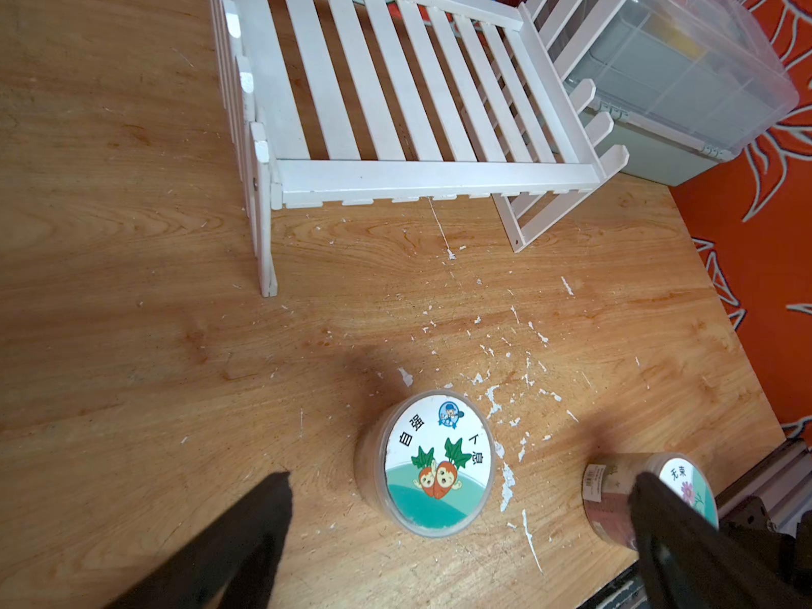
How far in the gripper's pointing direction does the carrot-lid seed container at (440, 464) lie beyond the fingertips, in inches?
Around 3.5 in to go.

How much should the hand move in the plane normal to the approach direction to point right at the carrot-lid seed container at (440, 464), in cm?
It's 1.1 cm left and 10.4 cm down in the gripper's frame.

